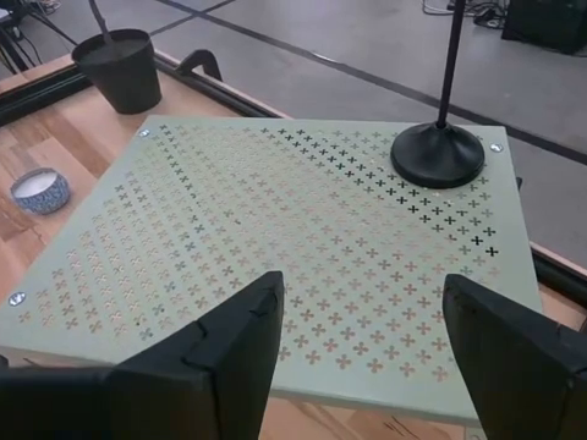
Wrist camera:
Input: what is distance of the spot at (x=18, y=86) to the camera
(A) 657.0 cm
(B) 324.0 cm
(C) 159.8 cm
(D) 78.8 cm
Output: (D)
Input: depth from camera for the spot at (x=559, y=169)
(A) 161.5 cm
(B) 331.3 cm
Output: (A)
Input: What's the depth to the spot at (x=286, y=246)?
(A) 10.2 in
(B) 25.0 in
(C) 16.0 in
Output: (A)
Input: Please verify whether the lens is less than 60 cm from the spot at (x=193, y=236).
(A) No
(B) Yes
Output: (B)
